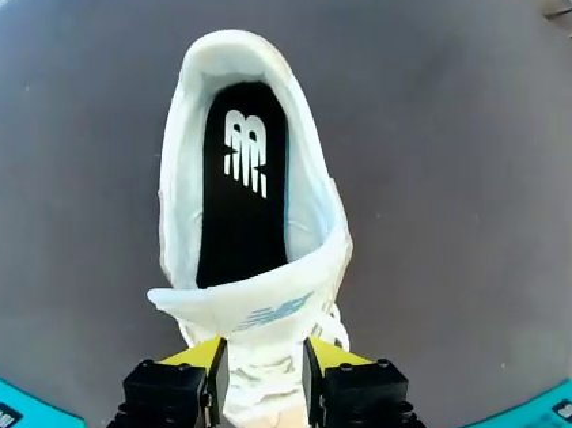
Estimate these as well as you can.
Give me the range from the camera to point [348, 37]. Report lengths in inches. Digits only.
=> 9.3
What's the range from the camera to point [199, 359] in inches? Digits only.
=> 3.5
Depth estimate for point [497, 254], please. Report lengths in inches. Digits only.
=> 9.5
